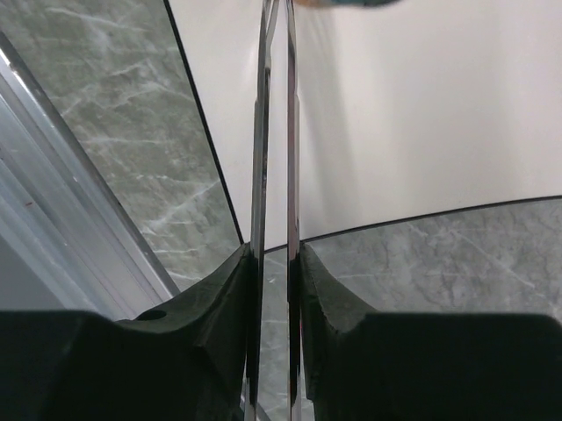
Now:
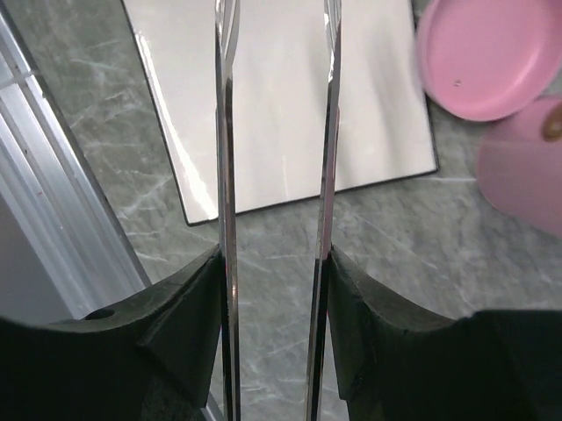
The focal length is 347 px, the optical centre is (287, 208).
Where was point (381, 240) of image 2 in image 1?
[477, 258]
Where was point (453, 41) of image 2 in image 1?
out of view
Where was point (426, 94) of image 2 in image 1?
out of view
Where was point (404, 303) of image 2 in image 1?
on the gripper
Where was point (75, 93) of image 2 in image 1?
[62, 64]
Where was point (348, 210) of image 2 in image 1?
[444, 226]
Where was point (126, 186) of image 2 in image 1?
[150, 195]
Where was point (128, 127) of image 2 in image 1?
[150, 117]
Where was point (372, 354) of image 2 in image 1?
on the gripper
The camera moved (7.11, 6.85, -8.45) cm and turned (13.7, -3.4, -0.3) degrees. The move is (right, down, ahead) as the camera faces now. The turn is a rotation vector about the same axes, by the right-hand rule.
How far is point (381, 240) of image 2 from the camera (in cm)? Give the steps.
In image 1: (477, 258)
Lens distortion: small
Without the rotation = (477, 258) rotated by (-13.7, 3.4, 0.3) degrees = (519, 352)
Parallax in x = 519 - 381 = 138 px
Pixels from centre = 519 - 287 = 232 px
Depth = (focal length × move right - pixels from centre × move ahead) / parallax = (347 × 7.11 - 232 × (-8.45)) / 138 = (2467.17 - (-1960.4)) / 138 = 4427.57 / 138 = 32.1 cm
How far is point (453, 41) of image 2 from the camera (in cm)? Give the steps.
In image 1: out of view, so can't triangulate
Depth by eye ≈ 26.0 cm
